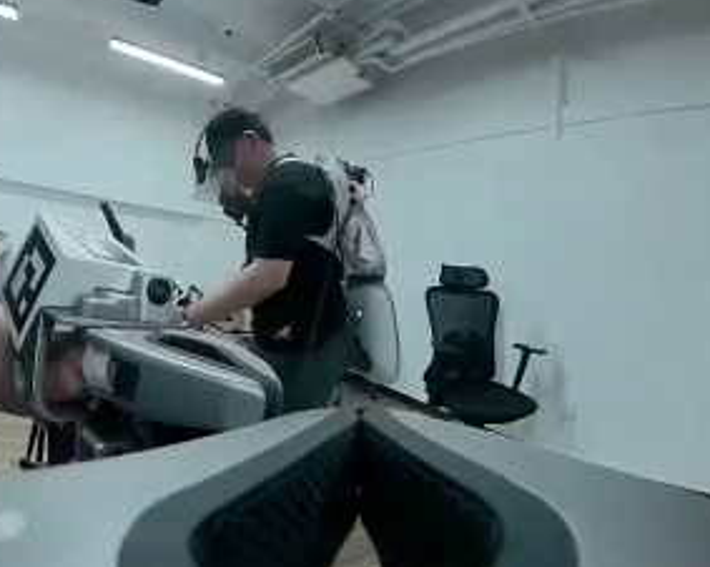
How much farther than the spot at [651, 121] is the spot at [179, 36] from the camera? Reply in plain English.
From the camera, the spot at [179, 36] is more distant than the spot at [651, 121] by 1.52 m.
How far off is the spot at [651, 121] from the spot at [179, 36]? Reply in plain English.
Between the spot at [179, 36] and the spot at [651, 121], the distance is 4.54 m.
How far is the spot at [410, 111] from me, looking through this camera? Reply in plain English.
The spot at [410, 111] lies at roughly 3.62 m from the camera.
